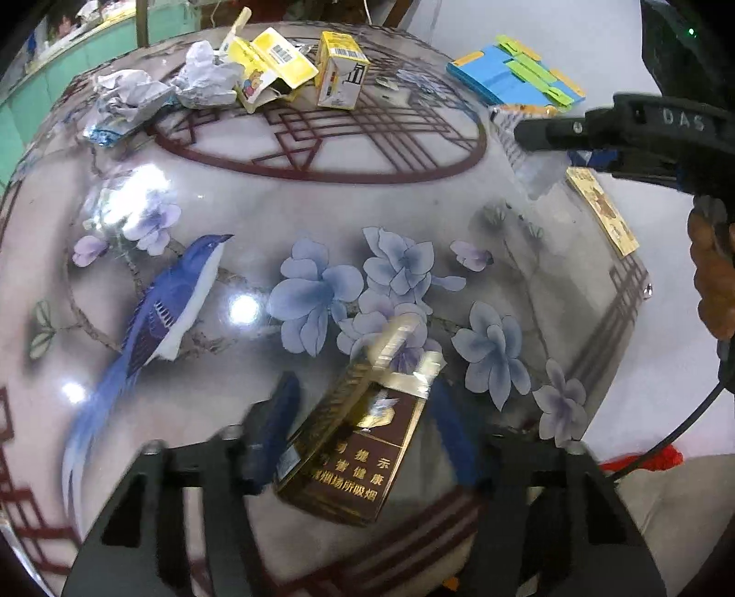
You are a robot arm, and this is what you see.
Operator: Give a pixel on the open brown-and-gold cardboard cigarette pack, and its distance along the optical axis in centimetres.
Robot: (x=353, y=454), 10.2 centimetres
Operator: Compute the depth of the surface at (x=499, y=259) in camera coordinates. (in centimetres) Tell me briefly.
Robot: Estimated at 19.7 centimetres.
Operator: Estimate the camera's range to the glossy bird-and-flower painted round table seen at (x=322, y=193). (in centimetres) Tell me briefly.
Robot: I'd say 17.7 centimetres.
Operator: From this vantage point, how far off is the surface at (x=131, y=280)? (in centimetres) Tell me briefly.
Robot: Maybe 12.2 centimetres.
